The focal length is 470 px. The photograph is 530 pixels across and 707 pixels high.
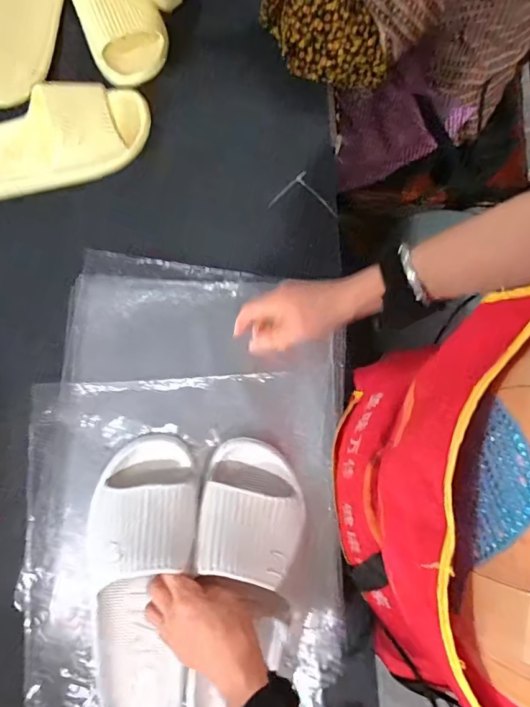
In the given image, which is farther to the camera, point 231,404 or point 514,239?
point 231,404

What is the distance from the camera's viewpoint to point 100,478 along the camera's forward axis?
48.2 cm

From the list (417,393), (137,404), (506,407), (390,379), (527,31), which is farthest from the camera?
(527,31)

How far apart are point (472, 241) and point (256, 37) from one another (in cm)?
51.8

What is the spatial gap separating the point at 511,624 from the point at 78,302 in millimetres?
481

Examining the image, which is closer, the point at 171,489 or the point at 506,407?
the point at 506,407

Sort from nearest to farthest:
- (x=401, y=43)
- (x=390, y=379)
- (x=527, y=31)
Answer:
(x=390, y=379) → (x=401, y=43) → (x=527, y=31)

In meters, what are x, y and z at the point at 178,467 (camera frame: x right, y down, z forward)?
(-0.095, 0.123, 0.491)

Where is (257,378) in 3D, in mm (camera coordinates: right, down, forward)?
(-11, 30, 535)

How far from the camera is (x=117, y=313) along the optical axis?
1.728 feet

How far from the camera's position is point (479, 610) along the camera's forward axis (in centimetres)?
18.8

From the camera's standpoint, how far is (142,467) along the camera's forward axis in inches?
19.30

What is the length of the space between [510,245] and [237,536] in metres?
0.340

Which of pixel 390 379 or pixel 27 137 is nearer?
pixel 390 379

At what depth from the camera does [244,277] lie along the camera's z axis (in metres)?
0.547

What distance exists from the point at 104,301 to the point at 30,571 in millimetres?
294

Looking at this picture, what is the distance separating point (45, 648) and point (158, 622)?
0.130 metres

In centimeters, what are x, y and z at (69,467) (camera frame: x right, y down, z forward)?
(-21.1, 12.3, 48.5)

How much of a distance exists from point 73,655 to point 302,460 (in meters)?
0.303

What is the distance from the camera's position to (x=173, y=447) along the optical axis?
0.499 meters

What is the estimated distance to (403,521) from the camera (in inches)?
12.68

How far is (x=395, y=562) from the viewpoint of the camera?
0.320m

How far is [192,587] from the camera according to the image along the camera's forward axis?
1.324ft
